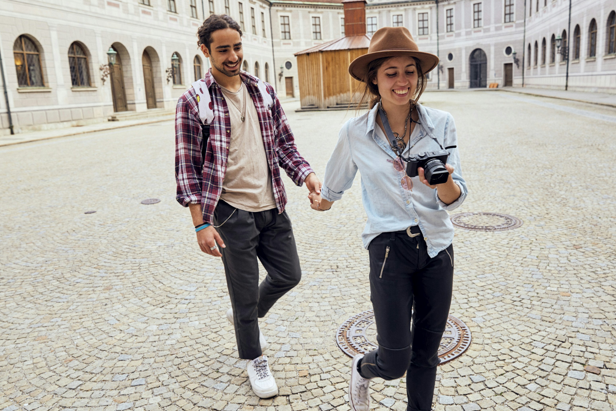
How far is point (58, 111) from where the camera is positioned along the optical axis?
24196 millimetres

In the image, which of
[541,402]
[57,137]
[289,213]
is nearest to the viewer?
[541,402]

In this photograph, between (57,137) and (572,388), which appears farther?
(57,137)

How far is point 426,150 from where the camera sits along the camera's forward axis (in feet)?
7.38

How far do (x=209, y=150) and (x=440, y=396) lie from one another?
1798 mm

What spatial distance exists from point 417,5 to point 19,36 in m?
45.1

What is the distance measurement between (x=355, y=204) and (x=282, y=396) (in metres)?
4.63

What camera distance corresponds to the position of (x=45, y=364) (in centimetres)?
339

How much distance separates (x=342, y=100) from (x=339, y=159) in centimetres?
2703

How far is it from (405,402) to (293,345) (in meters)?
0.92

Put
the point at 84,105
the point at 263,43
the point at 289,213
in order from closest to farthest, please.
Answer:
the point at 289,213, the point at 84,105, the point at 263,43

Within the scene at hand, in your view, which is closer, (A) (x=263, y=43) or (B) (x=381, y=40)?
(B) (x=381, y=40)

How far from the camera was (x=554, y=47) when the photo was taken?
39244 mm

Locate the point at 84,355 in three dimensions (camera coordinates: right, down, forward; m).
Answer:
(-1.44, 0.97, 3.48)

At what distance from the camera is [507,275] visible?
4.36 m

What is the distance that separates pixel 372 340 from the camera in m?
3.35

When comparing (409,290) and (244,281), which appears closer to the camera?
(409,290)

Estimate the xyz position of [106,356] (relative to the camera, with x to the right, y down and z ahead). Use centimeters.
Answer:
(-129, 97, 345)

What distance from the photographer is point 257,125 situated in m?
3.00

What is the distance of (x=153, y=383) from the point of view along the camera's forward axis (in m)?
3.08

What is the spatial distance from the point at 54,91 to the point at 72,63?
2297 millimetres

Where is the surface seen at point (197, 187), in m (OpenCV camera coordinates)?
(-0.58, -0.10, 2.80)

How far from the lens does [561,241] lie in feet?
16.8
